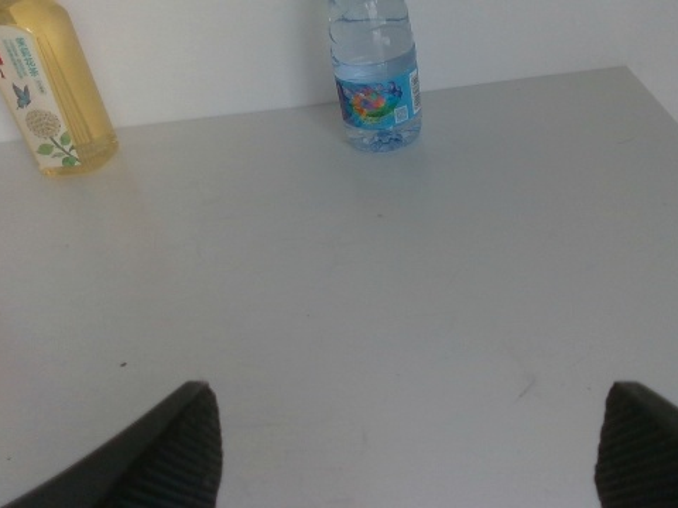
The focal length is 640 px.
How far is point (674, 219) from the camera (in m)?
0.396
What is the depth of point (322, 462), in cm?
28.2
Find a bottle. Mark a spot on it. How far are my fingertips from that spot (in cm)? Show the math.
Where the fingertips would meet: at (412, 422), depth ≈ 11.9 cm
Bottle: at (27, 41), depth ≈ 49.8 cm
Ahead = object depth - fingertip depth = 49.8 - 11.9 = 37.9 cm
Right of the fingertips ≈ -27.8 cm
Down from the fingertips ≈ -19.5 cm
Straight-line distance = √(ahead² + right² + down²) = √(37.9² + (-27.8)² + (-19.5)²) = 50.9 cm
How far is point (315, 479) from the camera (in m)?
0.275
